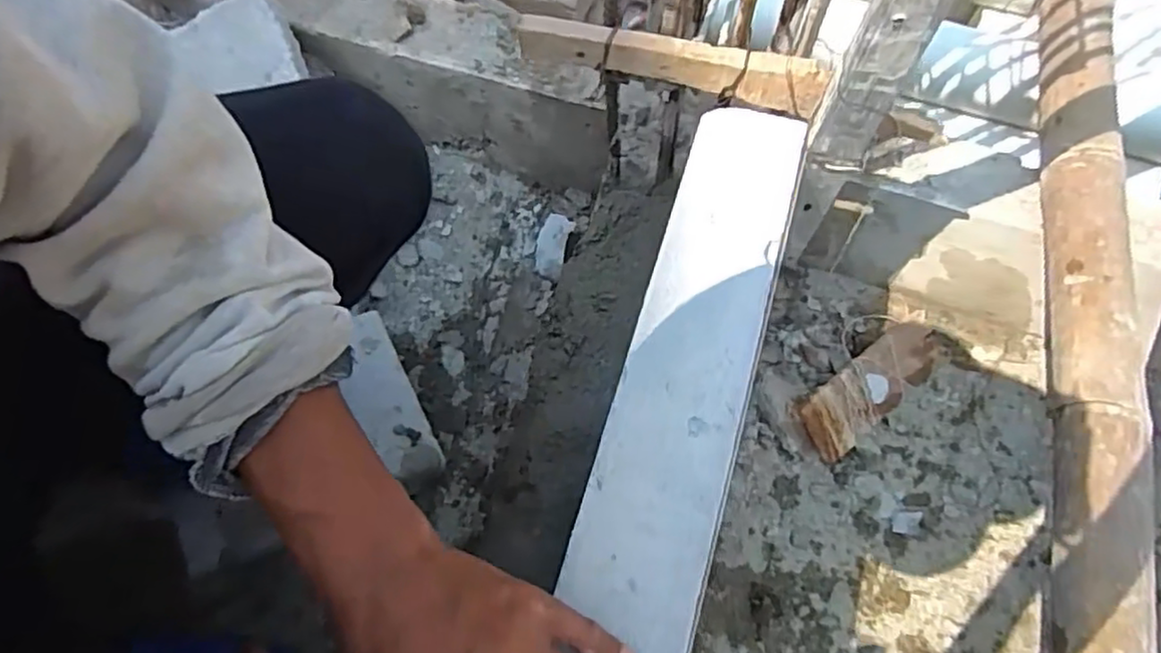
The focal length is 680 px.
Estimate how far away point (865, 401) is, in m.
0.736
